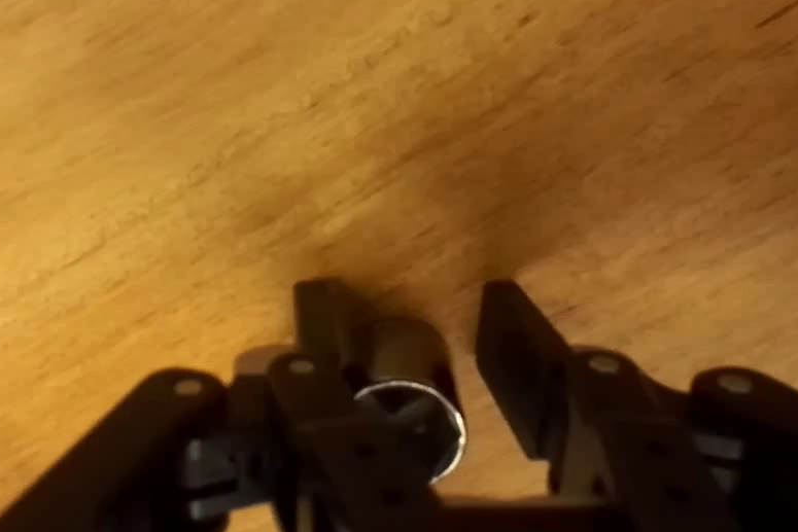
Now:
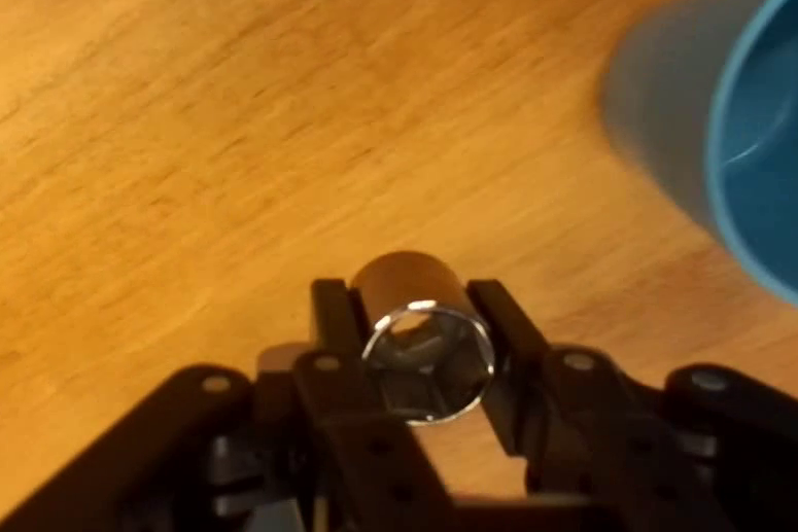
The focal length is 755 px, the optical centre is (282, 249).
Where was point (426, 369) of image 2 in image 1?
moved
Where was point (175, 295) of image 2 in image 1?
hidden
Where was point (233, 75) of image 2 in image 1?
[389, 210]
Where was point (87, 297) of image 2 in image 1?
hidden
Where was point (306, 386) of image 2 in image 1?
on the gripper
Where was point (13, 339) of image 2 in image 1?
hidden
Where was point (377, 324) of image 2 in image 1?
moved
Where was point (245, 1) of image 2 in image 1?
[413, 115]
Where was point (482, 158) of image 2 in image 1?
[728, 323]
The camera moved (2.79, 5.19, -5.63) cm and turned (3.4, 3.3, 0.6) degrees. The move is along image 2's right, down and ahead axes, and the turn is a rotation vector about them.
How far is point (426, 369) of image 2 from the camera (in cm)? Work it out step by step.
Same point in image 1: it moved, so can't triangulate
Depth ≈ 16.2 cm
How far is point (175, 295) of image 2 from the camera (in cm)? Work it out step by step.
Same point in image 1: hidden, so can't triangulate
Depth ≈ 24.2 cm
